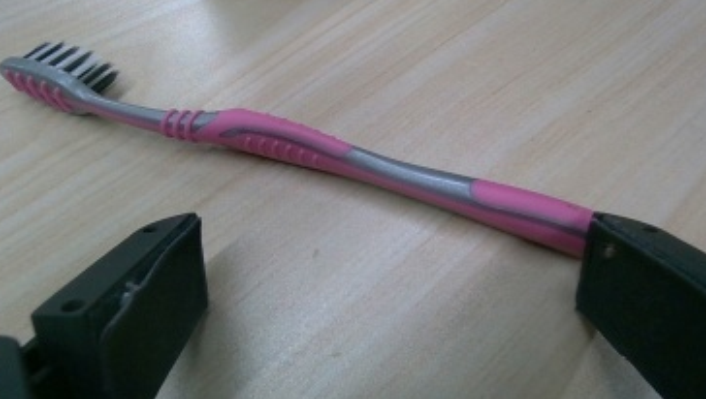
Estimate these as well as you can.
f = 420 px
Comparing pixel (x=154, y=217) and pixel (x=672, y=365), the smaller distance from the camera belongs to pixel (x=672, y=365).
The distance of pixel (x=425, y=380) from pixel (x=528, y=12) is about 12.8 cm.
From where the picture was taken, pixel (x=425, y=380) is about 9.1 cm away.
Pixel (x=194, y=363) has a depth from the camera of 9.2 cm.
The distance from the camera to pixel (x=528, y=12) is 14.8 cm.
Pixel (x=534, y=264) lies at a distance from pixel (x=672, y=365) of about 4.0 cm.
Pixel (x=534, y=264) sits 10.4 cm from the camera.
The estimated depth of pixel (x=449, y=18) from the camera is 14.7 cm.
